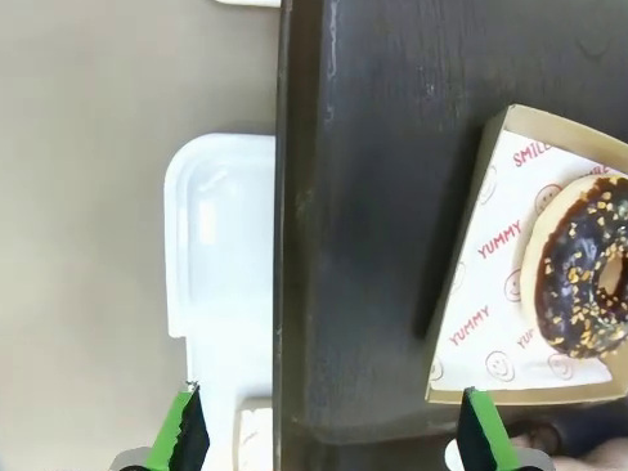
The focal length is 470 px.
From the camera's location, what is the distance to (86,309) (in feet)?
1.343

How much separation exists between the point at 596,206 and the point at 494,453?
13.4cm

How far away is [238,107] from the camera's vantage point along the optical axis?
1.247 feet

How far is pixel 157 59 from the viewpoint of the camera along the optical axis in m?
0.357

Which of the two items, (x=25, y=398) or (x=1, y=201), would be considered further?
(x=25, y=398)

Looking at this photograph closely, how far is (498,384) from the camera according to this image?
20.6 cm

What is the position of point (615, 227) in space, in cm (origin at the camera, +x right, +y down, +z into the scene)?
(13.9, -0.6, 18.4)

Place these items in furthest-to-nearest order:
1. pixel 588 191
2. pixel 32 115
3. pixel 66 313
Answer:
pixel 66 313 → pixel 32 115 → pixel 588 191

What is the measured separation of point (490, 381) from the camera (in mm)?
206

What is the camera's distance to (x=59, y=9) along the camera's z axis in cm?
32.7

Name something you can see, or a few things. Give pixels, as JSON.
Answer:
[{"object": "donut", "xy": [599, 270]}, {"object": "dark tray", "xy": [359, 185]}]

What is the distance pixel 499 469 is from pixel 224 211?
33.5cm

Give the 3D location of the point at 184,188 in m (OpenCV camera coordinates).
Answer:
(-0.105, -0.039, 0.370)

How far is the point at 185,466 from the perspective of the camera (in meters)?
0.106

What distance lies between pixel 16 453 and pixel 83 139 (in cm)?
39.1

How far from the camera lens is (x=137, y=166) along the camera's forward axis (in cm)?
38.0

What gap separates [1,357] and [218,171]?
0.311 meters
